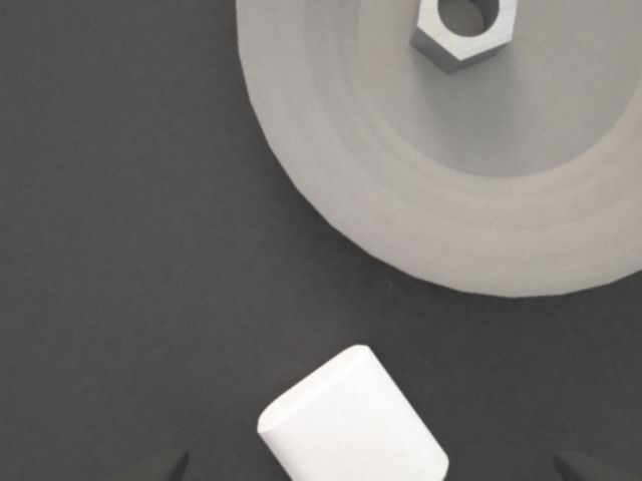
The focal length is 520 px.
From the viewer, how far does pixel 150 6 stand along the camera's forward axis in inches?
6.22

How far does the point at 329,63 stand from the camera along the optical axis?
14.9 cm

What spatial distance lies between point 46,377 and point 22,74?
0.303ft

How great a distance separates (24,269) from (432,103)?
13.3 centimetres

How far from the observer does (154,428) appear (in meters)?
0.160

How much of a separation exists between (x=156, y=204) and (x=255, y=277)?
3.7cm

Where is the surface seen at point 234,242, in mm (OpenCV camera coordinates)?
(-26, 0, 159)

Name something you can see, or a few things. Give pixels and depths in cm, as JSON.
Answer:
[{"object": "nut", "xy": [458, 48], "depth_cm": 14.1}, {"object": "plate", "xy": [463, 143], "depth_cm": 15.5}, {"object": "plug", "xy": [350, 427], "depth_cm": 13.9}]

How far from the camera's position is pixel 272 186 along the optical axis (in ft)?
0.521

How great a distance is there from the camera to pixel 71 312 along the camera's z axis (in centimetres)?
15.9

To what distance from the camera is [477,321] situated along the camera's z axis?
160 mm

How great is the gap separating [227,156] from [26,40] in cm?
7.0

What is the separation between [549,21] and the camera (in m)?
0.155

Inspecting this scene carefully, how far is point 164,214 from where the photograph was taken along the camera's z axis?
159 mm

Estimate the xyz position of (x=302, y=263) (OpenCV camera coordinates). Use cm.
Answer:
(-0.6, 0.7, 15.9)
